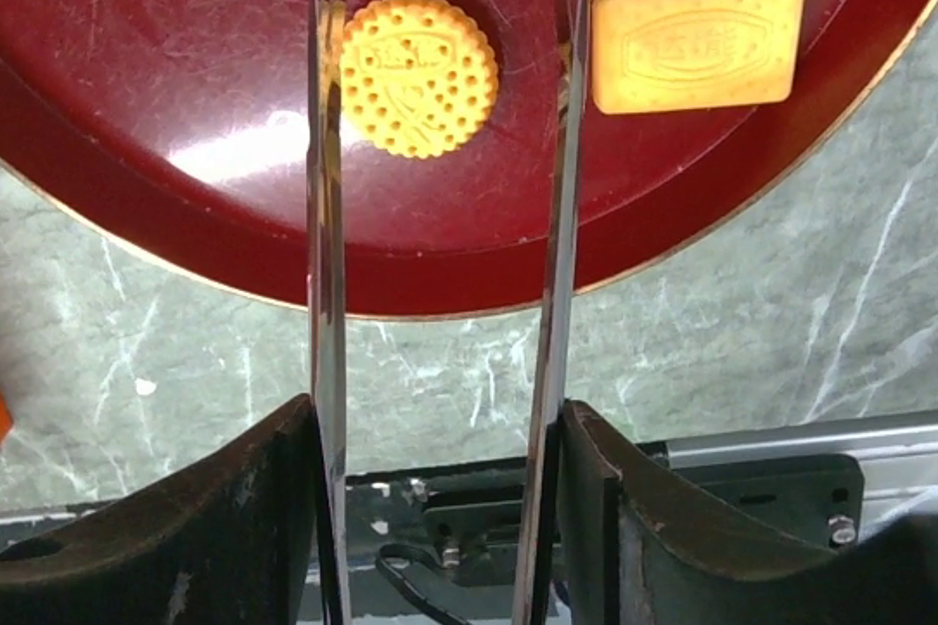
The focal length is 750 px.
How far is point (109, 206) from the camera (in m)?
0.247
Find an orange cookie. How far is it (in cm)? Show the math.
Pixel: (417, 64)
Edges: (341, 76), (497, 76)
Span in pixels = 497 - 341 = 156 px
True span ≈ 4.6 cm
Depth = focal length × true span / span in pixels = 750 × 4.6 / 156 = 22.1 cm
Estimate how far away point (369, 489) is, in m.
0.366
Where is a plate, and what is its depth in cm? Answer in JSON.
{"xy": [92, 25], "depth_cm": 22.7}
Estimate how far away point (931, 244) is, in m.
0.257
